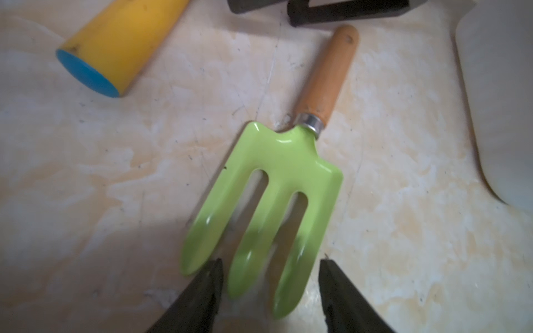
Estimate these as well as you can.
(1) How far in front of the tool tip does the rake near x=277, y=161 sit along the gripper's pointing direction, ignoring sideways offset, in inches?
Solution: Approx. 1.8 inches.
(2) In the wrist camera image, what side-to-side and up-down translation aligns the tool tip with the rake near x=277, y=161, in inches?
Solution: 0.2 inches right and 1.4 inches up to line up with the rake near x=277, y=161.
